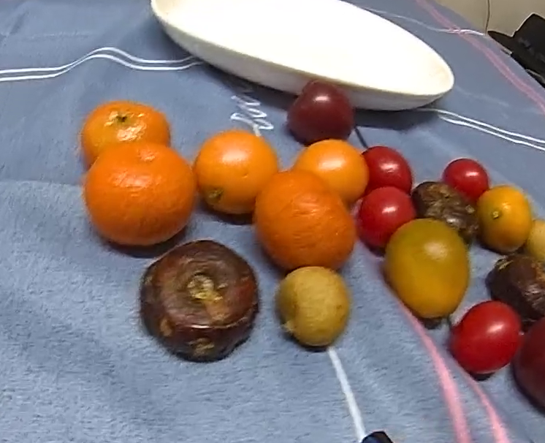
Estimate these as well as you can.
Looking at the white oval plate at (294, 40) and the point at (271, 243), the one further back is the white oval plate at (294, 40).
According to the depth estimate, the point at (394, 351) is 165mm from the camera.
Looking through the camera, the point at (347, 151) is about 213mm away.
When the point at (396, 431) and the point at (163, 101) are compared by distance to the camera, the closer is the point at (396, 431).
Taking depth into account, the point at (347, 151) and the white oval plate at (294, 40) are 220mm apart.
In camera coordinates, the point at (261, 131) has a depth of 261mm.
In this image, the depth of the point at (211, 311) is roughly 141mm.
